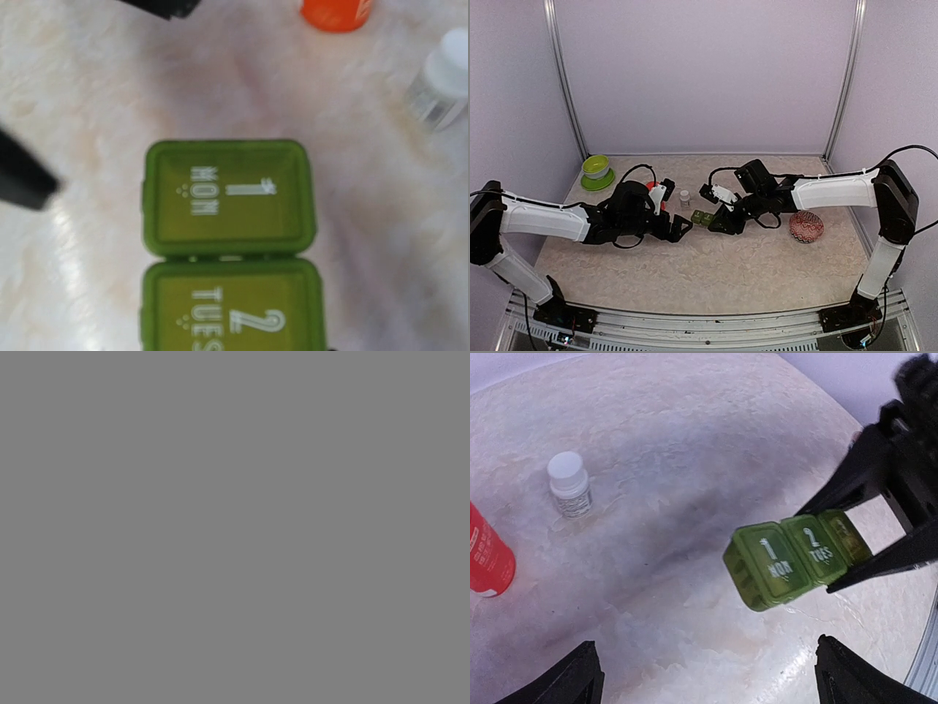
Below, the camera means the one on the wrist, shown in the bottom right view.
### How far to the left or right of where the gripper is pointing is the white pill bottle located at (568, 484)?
left: 10.5 cm

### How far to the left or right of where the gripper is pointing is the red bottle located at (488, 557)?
left: 15.1 cm

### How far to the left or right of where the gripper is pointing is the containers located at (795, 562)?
right: 4.1 cm

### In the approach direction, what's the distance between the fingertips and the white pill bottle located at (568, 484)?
~11.3 cm

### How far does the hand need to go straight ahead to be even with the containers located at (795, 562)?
~3.4 cm

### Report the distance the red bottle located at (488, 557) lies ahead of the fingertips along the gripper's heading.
~5.0 cm

